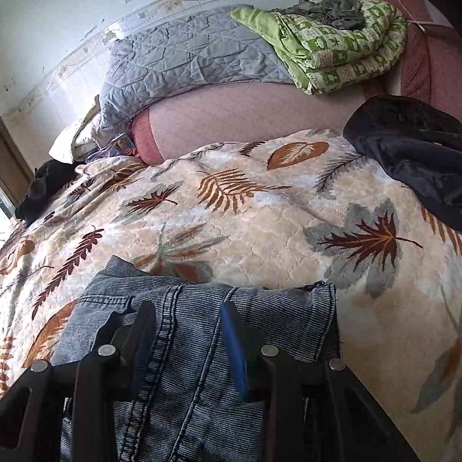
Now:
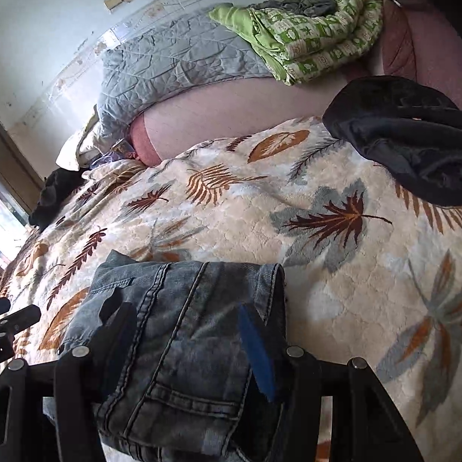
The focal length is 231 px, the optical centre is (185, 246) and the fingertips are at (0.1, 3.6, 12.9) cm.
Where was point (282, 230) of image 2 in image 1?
[318, 248]
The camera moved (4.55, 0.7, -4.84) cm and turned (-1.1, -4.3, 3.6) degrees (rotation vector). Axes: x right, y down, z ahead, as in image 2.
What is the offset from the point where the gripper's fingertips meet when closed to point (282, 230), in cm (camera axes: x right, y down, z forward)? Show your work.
Match in image 1: (318, 248)
Lens distortion: too large to triangulate
Depth ≈ 26.0 cm
Right of the camera ≈ 11.7 cm
Down from the camera ≈ -1.9 cm
Offset = (right, down, depth) - fingertips = (11.7, -1.9, 26.0) - (0.1, 3.6, 12.9) = (11.6, -5.5, 13.1) cm
Between the fingers? no
